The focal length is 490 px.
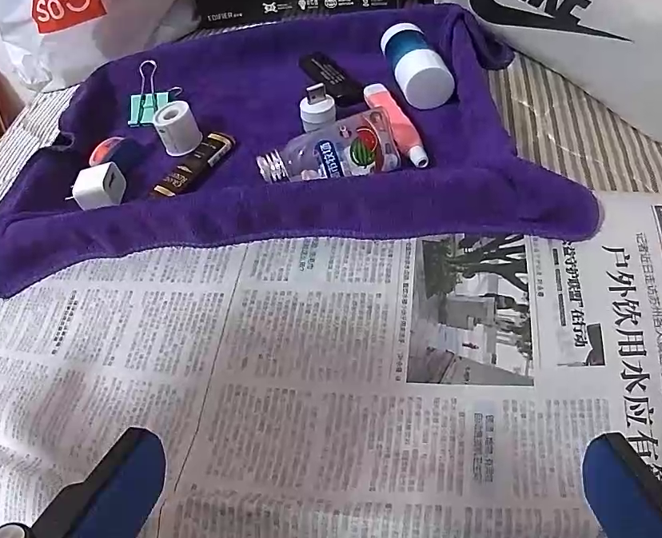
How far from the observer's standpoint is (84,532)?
0.07m

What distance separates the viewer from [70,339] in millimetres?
275

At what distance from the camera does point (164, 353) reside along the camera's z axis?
256mm

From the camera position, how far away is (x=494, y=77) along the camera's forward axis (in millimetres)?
353

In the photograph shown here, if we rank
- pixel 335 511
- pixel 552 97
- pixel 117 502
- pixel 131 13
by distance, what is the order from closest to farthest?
pixel 117 502
pixel 335 511
pixel 552 97
pixel 131 13

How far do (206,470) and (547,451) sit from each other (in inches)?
6.10

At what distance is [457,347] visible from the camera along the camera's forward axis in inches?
8.99

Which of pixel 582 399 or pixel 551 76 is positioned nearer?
pixel 582 399

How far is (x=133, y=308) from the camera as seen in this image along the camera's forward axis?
27.9cm

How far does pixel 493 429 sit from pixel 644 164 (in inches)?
8.40

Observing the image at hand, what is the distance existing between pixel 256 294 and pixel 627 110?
0.28m

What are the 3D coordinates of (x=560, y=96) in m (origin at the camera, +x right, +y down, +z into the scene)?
(0.171, -0.134, 0.327)

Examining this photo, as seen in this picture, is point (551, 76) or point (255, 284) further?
point (551, 76)

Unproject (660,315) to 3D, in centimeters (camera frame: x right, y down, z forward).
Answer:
(16.7, 2.2, 20.9)

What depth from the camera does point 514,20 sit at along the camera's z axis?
0.33 metres

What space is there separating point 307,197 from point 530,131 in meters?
0.17

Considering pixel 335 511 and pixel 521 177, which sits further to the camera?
pixel 521 177

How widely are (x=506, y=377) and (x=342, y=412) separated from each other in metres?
0.08

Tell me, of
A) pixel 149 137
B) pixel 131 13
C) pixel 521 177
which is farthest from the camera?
pixel 131 13

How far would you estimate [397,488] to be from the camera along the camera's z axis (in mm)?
190

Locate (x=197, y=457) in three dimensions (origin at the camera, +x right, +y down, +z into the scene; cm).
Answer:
(-6.5, 8.8, 21.5)

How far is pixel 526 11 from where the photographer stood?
1.023 feet

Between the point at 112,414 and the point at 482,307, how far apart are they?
0.664 ft
